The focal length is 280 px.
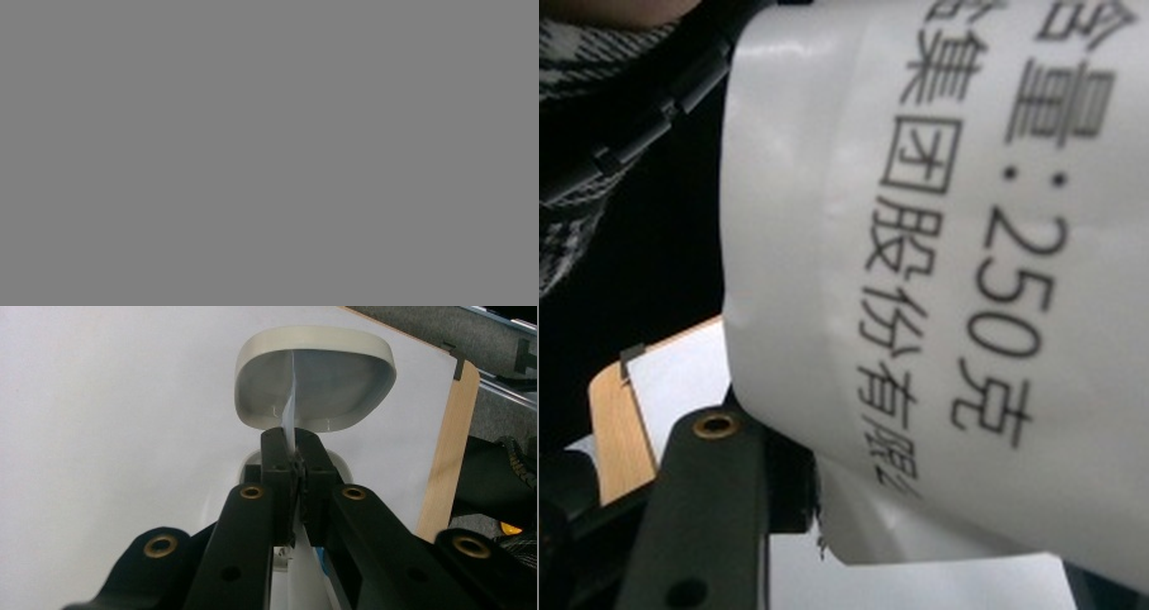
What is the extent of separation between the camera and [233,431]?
0.283 metres

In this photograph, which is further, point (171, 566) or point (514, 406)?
point (514, 406)

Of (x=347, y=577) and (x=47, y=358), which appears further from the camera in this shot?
(x=47, y=358)

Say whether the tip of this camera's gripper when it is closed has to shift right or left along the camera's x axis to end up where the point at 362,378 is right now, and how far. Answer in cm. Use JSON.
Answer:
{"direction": "right", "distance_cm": 3.6}

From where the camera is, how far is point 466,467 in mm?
324

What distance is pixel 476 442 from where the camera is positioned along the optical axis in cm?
33.9

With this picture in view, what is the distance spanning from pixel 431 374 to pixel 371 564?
34.8cm

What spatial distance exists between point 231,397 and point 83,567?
8.10 inches

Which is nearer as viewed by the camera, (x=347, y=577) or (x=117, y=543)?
(x=347, y=577)

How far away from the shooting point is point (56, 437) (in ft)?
0.857

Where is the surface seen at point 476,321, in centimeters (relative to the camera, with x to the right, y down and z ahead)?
(90.0, -58.9, 117.8)

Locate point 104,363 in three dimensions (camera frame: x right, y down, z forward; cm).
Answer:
(-17.4, -10.0, 28.9)

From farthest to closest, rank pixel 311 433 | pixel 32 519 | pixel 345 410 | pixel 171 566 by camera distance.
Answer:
1. pixel 32 519
2. pixel 345 410
3. pixel 311 433
4. pixel 171 566

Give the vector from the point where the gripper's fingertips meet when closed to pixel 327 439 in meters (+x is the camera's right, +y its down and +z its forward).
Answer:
(0.053, -0.022, 0.181)

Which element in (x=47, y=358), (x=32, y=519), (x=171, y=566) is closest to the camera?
(x=171, y=566)

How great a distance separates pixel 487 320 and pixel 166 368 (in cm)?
147.3

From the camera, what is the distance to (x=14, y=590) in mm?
222

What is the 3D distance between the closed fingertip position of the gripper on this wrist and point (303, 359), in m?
0.047

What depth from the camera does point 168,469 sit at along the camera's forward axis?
0.265 meters

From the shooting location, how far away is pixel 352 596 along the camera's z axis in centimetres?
6.9

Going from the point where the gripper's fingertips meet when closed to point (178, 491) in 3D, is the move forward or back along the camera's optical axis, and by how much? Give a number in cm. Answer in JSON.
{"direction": "forward", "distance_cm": 14.8}

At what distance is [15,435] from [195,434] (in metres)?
0.166

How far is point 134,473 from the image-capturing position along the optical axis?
260mm

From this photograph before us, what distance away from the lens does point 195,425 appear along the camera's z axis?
0.919 feet

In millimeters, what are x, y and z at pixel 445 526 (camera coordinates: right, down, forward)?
(188, 72, 290)

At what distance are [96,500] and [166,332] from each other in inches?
7.61

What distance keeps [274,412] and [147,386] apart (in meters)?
0.186
